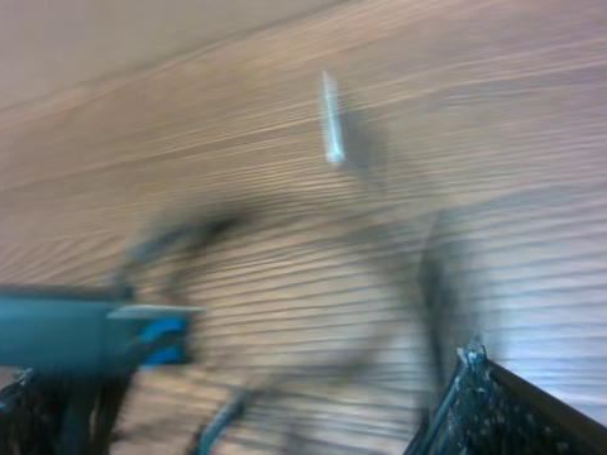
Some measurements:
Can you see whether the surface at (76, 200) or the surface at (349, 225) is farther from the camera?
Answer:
surface at (76, 200)
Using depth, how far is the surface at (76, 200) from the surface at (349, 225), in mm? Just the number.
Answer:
314
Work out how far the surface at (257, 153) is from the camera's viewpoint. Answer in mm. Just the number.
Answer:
368
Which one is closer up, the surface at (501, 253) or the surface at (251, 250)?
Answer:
surface at (501, 253)
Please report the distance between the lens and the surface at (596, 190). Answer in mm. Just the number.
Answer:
250
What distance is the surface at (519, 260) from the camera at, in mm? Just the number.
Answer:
246
